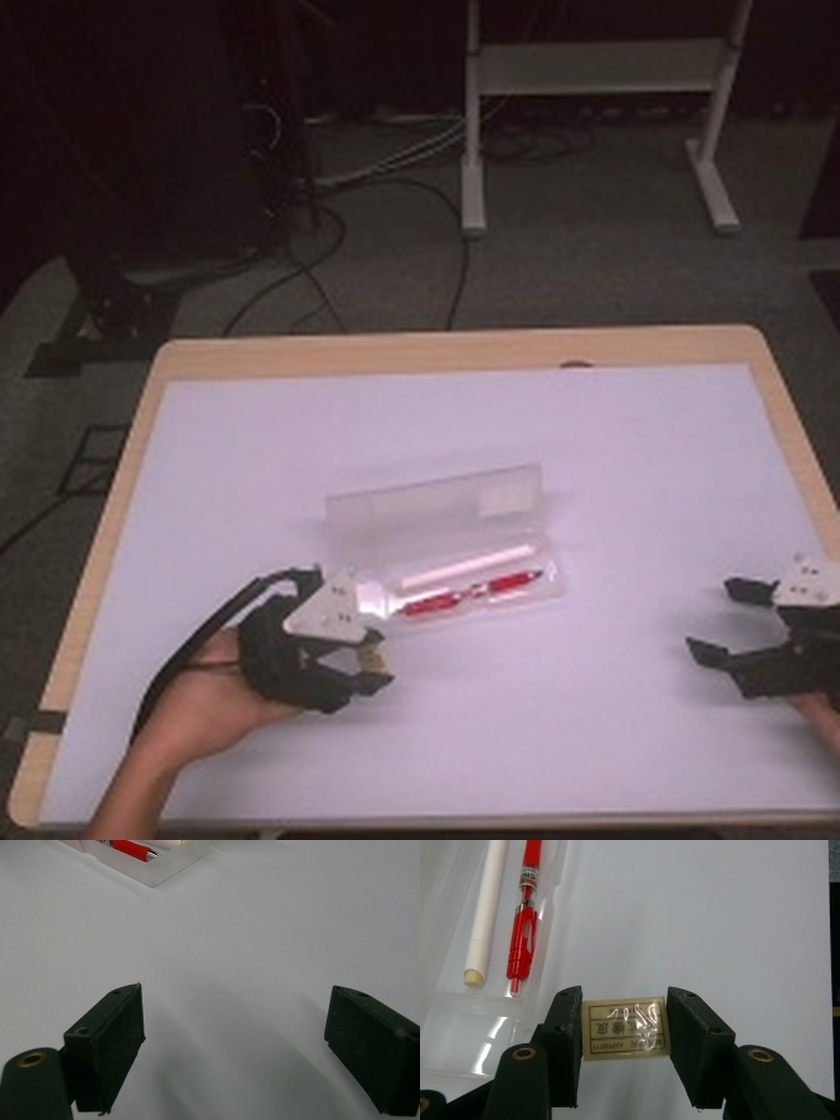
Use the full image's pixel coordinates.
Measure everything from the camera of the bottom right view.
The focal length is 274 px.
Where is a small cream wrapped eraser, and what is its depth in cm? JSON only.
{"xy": [624, 1028], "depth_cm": 9.6}
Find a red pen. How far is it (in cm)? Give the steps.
Location: (525, 916)
Opposite edges: (516, 914), (537, 918)
Size in pixels = sqrt((537 - 516)**2 + (918 - 914)**2) = 21 px
Physical size ~ 1.3 cm
Depth = focal length * physical size / size in pixels = 274 * 1.3 / 21 = 17.0 cm
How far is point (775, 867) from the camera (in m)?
0.19
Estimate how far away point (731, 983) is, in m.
0.16
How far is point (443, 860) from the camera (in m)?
0.21
